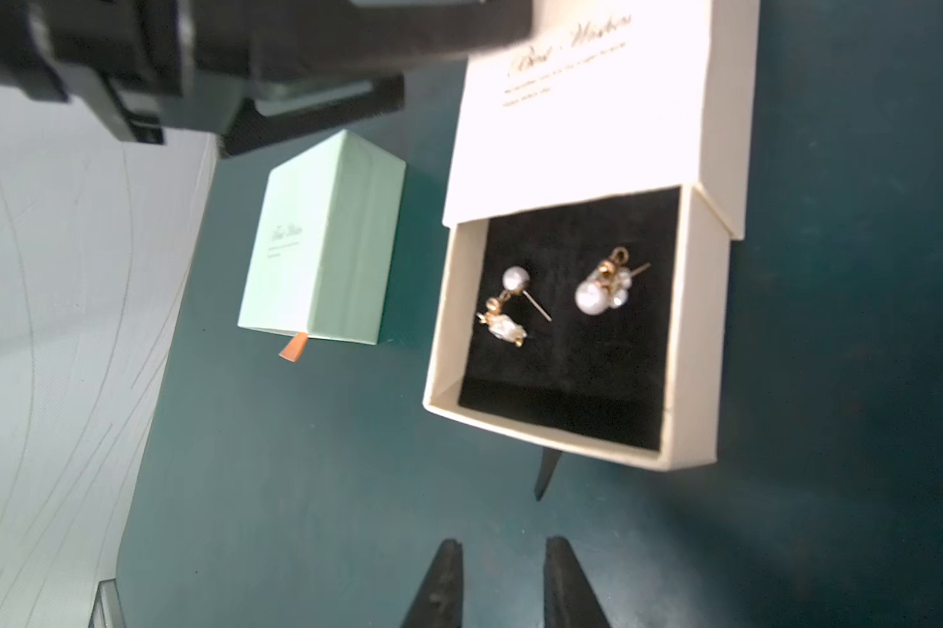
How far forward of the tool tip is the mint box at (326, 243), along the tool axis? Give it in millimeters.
roughly 132 mm
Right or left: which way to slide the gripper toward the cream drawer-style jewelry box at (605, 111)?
right
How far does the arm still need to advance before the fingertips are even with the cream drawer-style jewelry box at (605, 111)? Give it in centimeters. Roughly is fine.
roughly 5 cm
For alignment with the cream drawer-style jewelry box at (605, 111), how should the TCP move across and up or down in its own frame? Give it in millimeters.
right by 24 mm; up by 84 mm
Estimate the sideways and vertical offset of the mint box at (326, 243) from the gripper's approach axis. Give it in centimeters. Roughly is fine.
left by 8 cm; up by 3 cm
